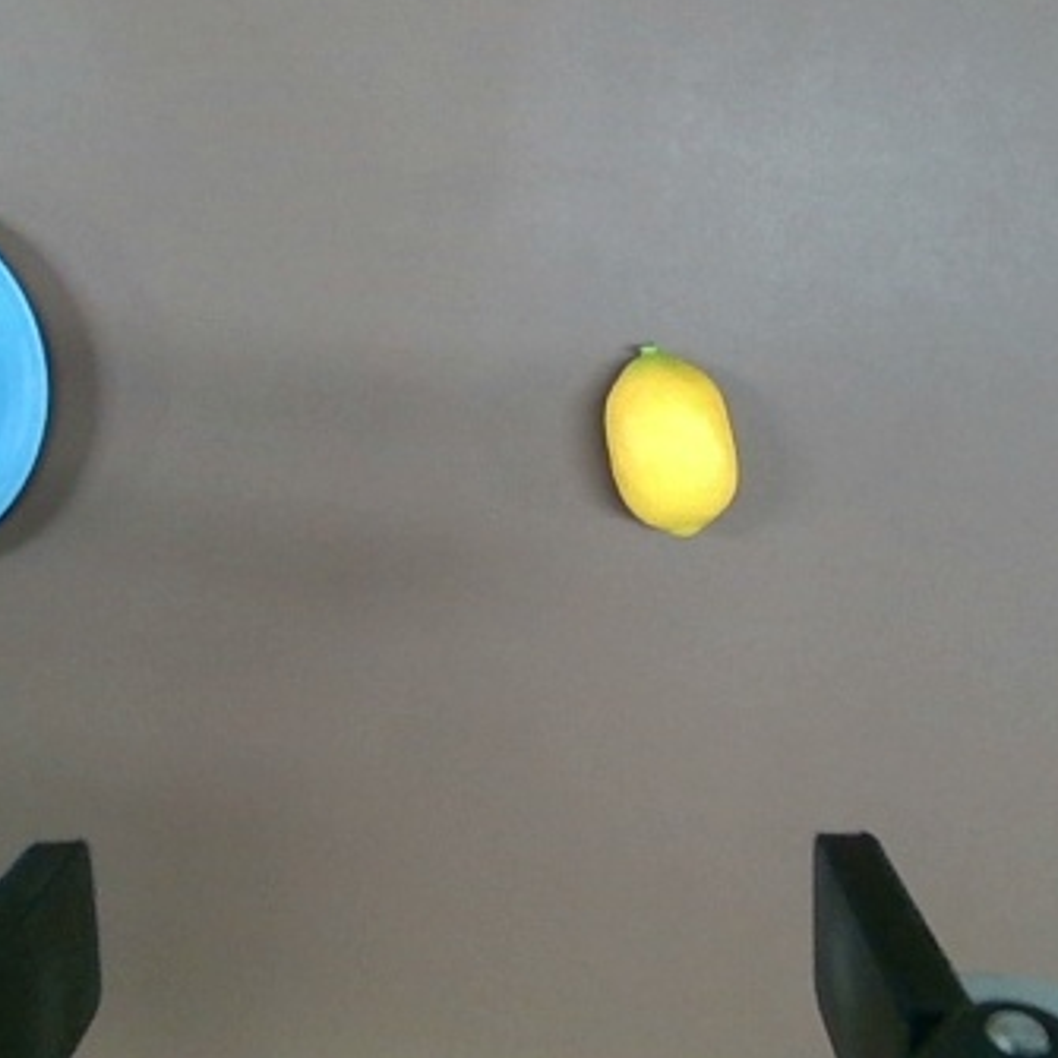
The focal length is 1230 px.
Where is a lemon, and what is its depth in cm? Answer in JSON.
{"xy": [674, 465], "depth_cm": 55.3}
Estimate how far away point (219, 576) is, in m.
0.637
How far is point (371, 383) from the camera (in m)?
0.623
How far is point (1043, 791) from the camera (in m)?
0.631
